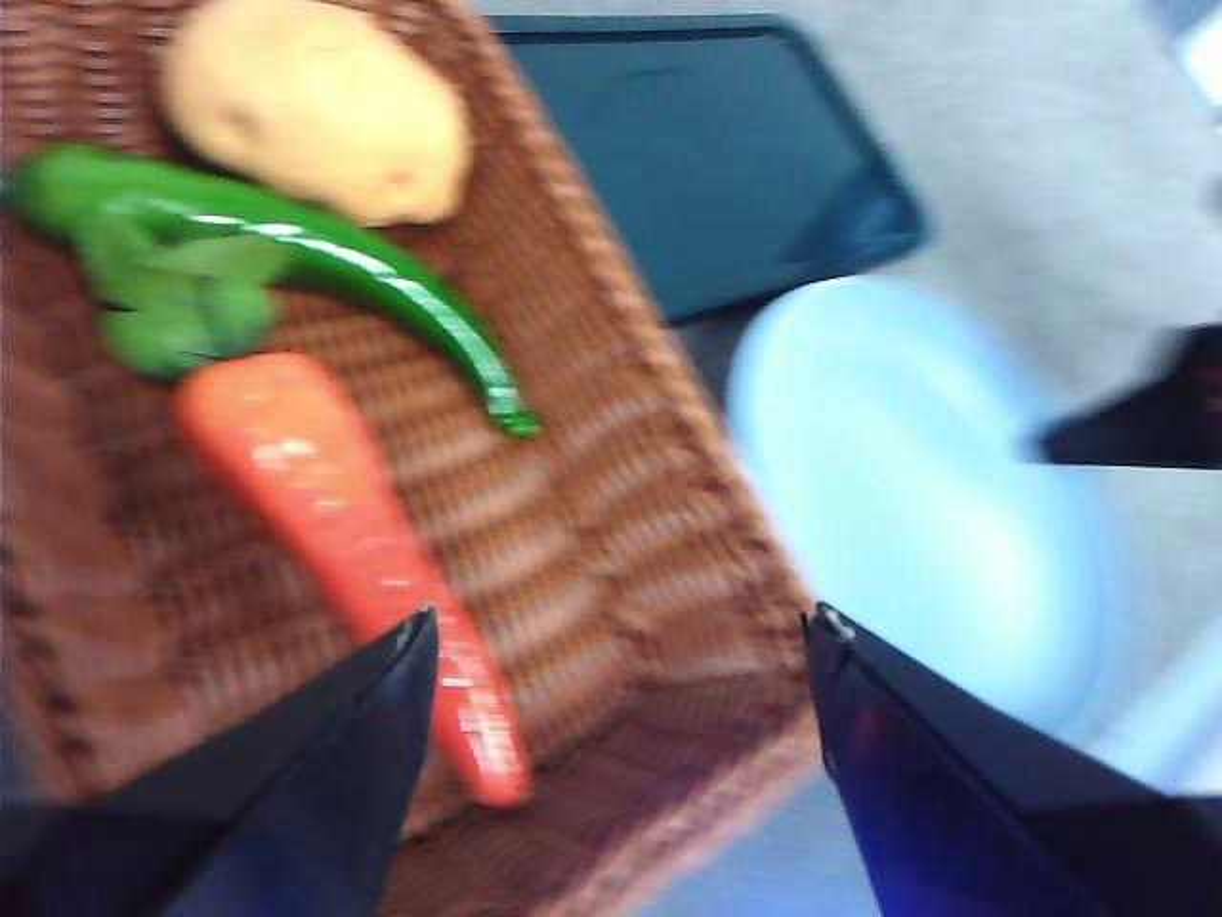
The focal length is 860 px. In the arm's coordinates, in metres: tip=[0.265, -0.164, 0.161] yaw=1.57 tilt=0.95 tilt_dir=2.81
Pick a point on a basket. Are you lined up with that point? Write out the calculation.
Basket: pixel (631, 518)
Going straight down, the gripper lands at: (416, 786)
Gap right in the image ≈ 0.055 m
Gap up in the image ≈ 0.083 m
Image right, in the arm's axes = (cos(yaw), sin(yaw)) = (cos(1.57), sin(1.57)) = (0.001, 1.000)
Image up, in the arm's axes = (-sin(yaw), cos(yaw)) = (-1.000, 0.001)
Move = gap right * image right + gap up * image up = 0.055 * (0.001, 1.000) + 0.083 * (-1.000, 0.001) = (-0.083, 0.055) m
New position = tip + move = (0.265, -0.164) + (-0.083, 0.055) = (0.182, -0.109) m
Length of the move = sqrt((-0.083)^2 + 0.055^2) = 0.100 m
Lined up (within 0.02 m)? 0.100 >= 0.02, so no
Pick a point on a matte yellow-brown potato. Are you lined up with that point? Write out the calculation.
Matte yellow-brown potato: pixel (316, 106)
Going straight down, the gripper lands at: (416, 786)
Gap right in the image ≈ -0.065 m
Gap up in the image ≈ 0.178 m
Image right, in the arm's axes = (cos(yaw), sin(yaw)) = (cos(1.57), sin(1.57)) = (0.001, 1.000)
Image up, in the arm's axes = (-sin(yaw), cos(yaw)) = (-1.000, 0.001)
Move = gap right * image right + gap up * image up = -0.065 * (0.001, 1.000) + 0.178 * (-1.000, 0.001) = (-0.178, -0.065) m
New position = tip + move = (0.265, -0.164) + (-0.178, -0.065) = (0.087, -0.229) m
Length of the move = sqrt((-0.178)^2 + (-0.065)^2) = 0.189 m
Lined up (within 0.02 m)? 0.189 >= 0.02, so no
